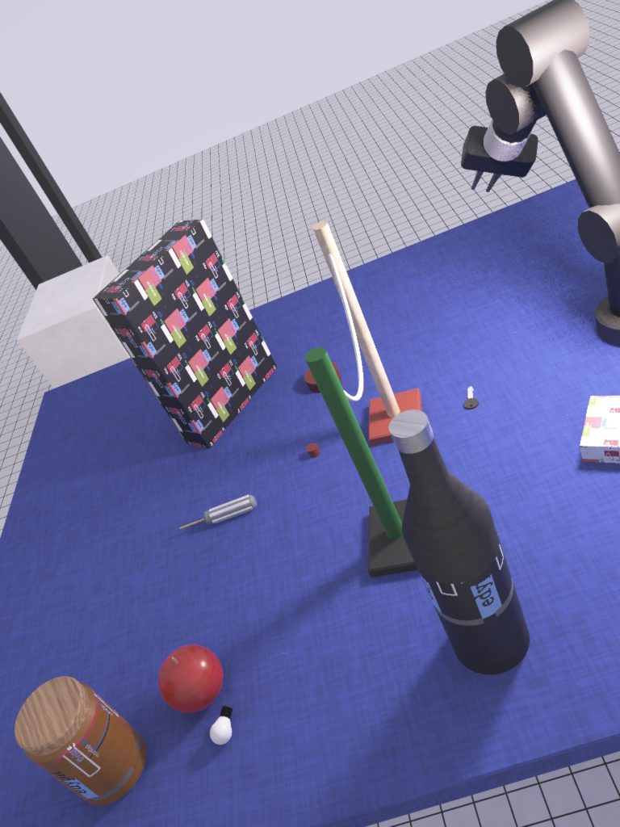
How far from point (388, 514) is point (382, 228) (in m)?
2.452

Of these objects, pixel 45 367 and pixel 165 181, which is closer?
pixel 45 367

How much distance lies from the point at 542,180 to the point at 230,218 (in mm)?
1631

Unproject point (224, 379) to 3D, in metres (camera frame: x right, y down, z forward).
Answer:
(-0.133, -0.054, 1.133)

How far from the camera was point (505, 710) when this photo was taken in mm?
663

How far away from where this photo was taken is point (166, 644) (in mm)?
867

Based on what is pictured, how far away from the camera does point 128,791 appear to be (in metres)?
0.741

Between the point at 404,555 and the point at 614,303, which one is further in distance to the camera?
the point at 614,303

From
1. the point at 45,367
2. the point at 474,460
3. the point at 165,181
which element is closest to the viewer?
the point at 474,460

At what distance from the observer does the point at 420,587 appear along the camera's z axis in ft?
2.611

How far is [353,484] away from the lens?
95.2 centimetres

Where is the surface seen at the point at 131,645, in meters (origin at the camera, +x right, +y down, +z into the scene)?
(-0.219, 0.284, 0.885)

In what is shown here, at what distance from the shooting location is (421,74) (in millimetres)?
4406

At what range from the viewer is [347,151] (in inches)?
153.61

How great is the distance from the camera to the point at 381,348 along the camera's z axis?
1158mm

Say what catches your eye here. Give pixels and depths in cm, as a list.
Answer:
- bottle (458, 555): 58.0 cm
- box (188, 331): 106.2 cm

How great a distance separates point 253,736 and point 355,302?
502 millimetres

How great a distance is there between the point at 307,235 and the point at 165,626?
264.6cm
